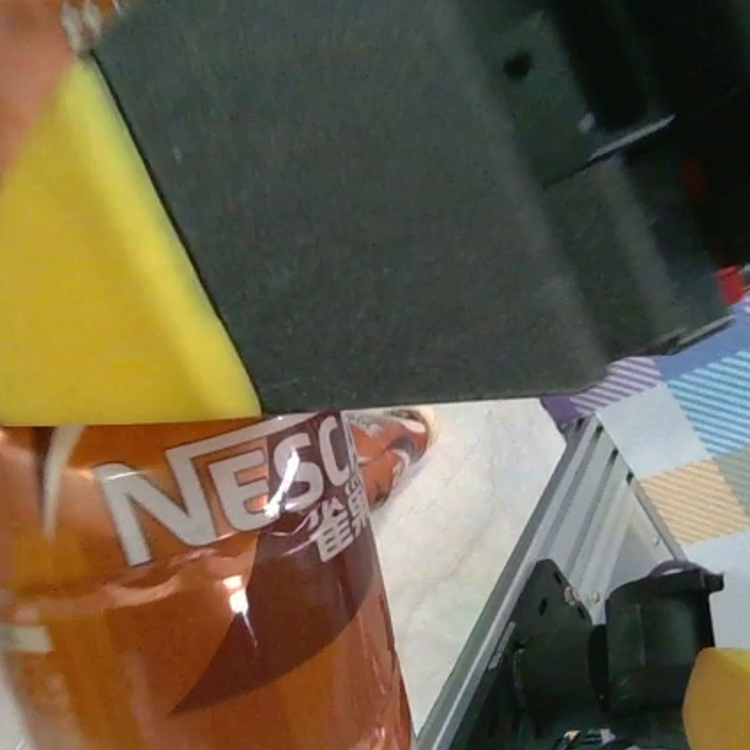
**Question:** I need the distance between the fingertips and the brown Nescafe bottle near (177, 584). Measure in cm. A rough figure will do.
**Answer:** 3 cm from the fingertips.

